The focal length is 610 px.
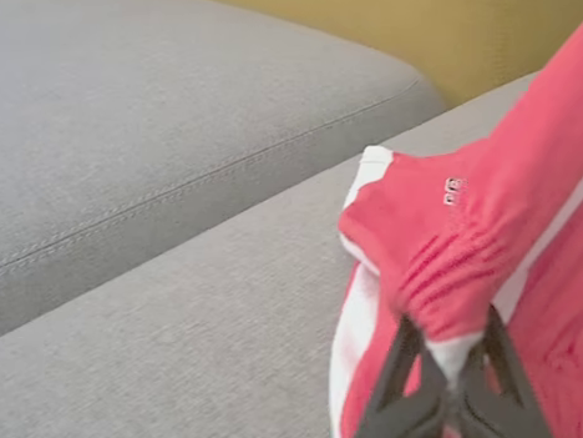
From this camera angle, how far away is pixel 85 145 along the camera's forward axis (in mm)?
539

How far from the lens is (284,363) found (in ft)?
0.81

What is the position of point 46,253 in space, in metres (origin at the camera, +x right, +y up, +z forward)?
(-0.163, -0.025, 0.469)

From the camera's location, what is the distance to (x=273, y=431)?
0.22 m

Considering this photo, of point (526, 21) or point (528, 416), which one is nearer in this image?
point (528, 416)

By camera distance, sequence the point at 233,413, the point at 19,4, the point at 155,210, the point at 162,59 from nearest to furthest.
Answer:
the point at 233,413, the point at 155,210, the point at 162,59, the point at 19,4

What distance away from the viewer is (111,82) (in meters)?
0.63

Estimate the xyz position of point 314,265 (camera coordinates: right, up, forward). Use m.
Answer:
(0.012, -0.023, 0.307)

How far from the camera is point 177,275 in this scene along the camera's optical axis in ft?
1.09

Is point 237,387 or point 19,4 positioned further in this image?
point 19,4

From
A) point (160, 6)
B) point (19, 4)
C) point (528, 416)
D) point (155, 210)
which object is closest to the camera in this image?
point (528, 416)

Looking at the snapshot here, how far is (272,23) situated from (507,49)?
29.8cm

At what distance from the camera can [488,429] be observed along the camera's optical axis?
0.07 metres

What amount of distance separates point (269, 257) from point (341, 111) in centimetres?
29.4

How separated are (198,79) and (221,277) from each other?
1.141ft

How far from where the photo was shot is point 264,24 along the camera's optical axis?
2.609 feet

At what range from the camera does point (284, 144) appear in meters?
0.55

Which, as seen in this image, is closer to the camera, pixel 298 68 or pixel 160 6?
pixel 298 68

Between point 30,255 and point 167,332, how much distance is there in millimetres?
217

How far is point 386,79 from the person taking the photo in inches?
24.79

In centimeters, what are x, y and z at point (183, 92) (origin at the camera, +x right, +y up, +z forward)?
(-9.2, 11.2, 59.8)

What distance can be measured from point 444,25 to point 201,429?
22.23 inches

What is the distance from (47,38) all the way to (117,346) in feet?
1.93
